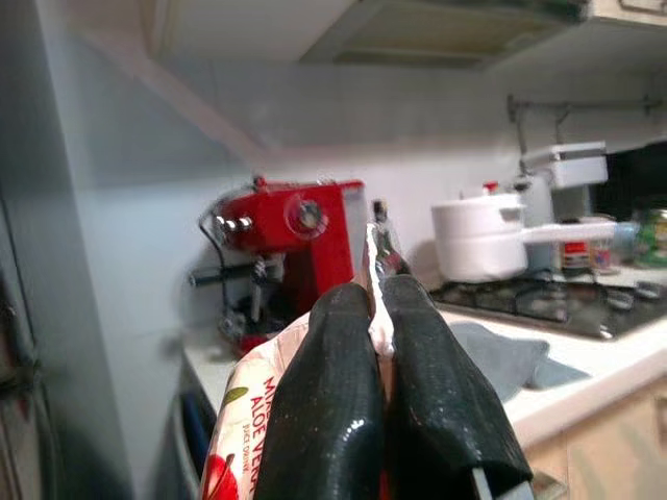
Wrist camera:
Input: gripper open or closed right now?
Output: closed on the drink package
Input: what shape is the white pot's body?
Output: roughly cylindrical
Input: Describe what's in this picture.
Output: A kitchen counter with a red coffee machine, a white pot on a black gas stove and a grey cloth, with black gripper fingers in front holding a printed aloe vera drink package.
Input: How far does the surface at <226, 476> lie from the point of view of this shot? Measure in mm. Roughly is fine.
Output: 88
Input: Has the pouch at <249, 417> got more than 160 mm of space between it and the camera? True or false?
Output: false
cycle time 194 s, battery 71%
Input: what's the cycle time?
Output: 194 s
